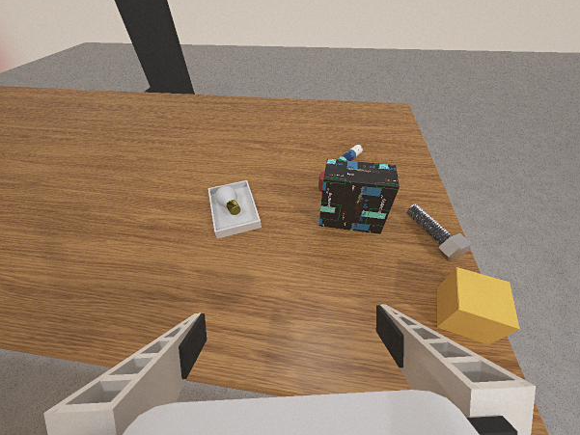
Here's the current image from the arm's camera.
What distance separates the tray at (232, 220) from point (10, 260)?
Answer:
I get 29.6 cm.
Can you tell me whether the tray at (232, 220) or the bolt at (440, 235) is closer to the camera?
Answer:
It's the bolt.
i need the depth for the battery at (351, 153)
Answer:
The battery at (351, 153) sits about 46.0 cm away.
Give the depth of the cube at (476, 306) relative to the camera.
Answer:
Around 22.7 cm.
